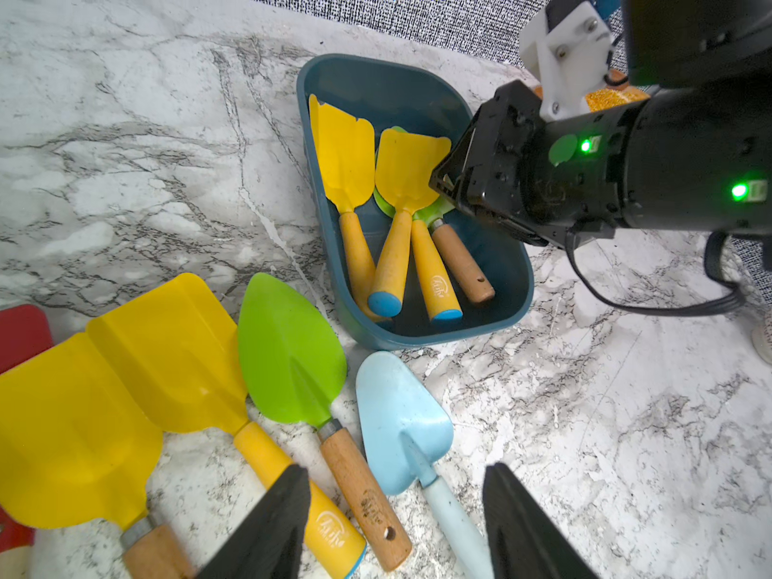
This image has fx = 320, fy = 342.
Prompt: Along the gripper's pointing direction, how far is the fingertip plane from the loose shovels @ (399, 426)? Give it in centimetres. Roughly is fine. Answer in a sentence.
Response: The axial distance from the jaws to the loose shovels @ (399, 426) is 11 cm.

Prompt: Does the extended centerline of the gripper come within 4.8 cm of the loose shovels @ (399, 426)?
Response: No

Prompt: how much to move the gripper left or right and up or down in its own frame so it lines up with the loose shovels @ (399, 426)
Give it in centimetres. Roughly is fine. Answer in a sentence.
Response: The alignment correction needed for the loose shovels @ (399, 426) in the gripper's own frame is 1 cm right and 10 cm down.

